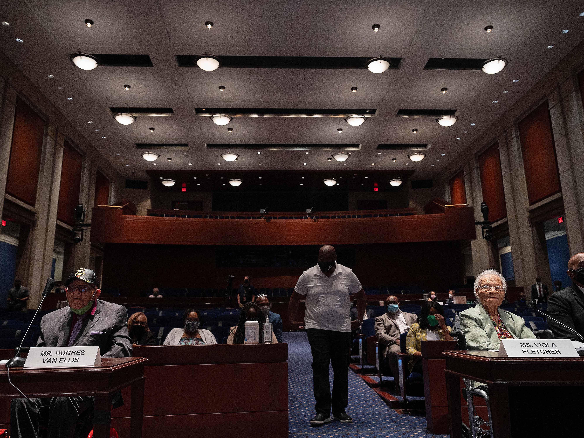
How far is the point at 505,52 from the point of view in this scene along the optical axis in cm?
1035

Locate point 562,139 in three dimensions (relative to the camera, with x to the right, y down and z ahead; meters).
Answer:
(6.80, -1.99, 10.63)

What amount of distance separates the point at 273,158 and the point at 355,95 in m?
5.45

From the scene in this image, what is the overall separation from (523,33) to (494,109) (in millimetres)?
3742

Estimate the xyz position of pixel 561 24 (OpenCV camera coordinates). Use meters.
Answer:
(5.96, -4.30, 9.37)

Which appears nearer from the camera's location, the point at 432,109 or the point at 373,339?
the point at 373,339

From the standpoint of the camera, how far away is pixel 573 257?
10.0 feet

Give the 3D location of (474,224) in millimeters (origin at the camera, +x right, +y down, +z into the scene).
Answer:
(6410, 181, 14765)

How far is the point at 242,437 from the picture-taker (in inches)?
119

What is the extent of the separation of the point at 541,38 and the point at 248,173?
1180 cm

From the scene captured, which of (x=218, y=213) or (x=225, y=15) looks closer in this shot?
(x=225, y=15)

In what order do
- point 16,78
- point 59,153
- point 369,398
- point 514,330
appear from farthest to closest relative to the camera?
point 59,153, point 16,78, point 369,398, point 514,330

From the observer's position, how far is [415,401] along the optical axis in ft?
13.6

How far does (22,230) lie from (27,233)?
190 millimetres

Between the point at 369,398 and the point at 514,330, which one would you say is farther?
the point at 369,398

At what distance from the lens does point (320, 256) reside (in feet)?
11.9

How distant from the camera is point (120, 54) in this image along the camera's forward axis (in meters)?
10.3

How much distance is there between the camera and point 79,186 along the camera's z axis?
14665 mm

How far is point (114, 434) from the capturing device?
2239mm

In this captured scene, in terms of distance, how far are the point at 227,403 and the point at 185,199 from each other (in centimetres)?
1855

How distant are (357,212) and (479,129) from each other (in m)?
5.30

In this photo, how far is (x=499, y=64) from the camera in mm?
9719

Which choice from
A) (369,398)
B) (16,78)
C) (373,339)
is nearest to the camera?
(369,398)
